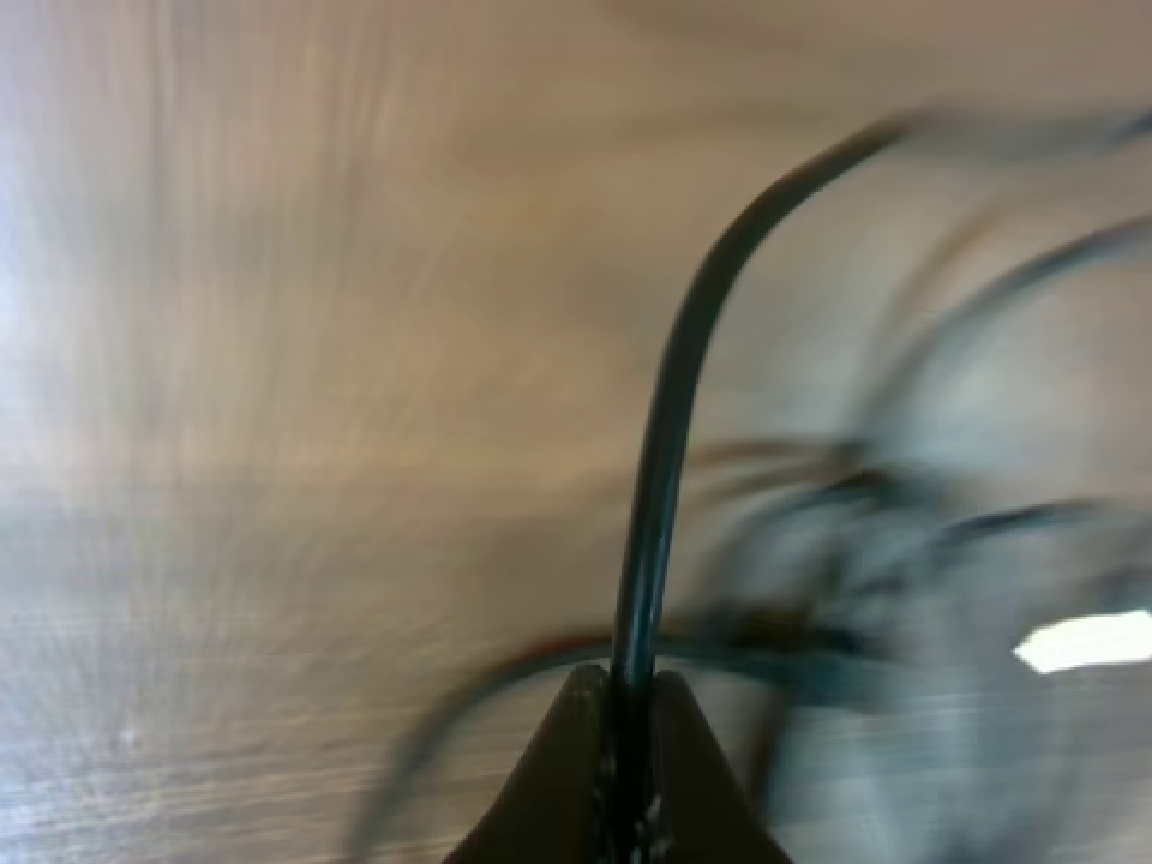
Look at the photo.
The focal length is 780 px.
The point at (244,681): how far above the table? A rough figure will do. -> It's 0 mm up.
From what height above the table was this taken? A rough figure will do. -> The camera is at 177 mm.
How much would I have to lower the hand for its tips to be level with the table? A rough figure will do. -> The tips are 93 mm up.
